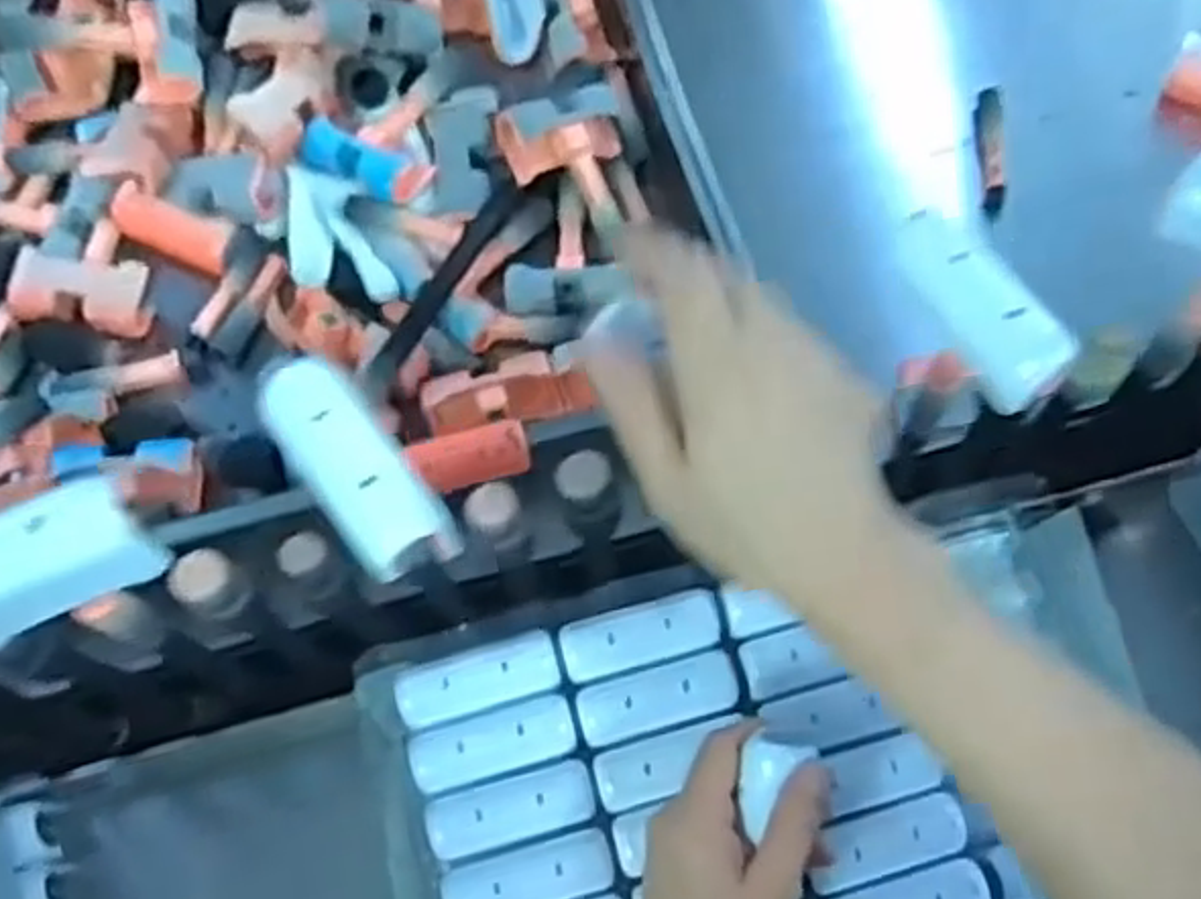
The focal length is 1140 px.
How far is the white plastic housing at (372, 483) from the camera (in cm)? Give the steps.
Endpoints: (277, 364), (424, 566)
Actual span ~ 8.3 cm
Apparent span = sqrt((424 - 277)**2 + (566 - 364)**2) = 250 px
Distance from the camera = focal length * actual span / apparent span = 1140 * 8.3 / 250 = 37.8 cm
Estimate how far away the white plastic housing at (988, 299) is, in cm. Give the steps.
Endpoints: (911, 214), (1047, 396)
Actual span ~ 8.0 cm
Apparent span = sqrt((1047 - 911)**2 + (396 - 214)**2) = 227 px
Distance from the camera = focal length * actual span / apparent span = 1140 * 8.0 / 227 = 40.2 cm
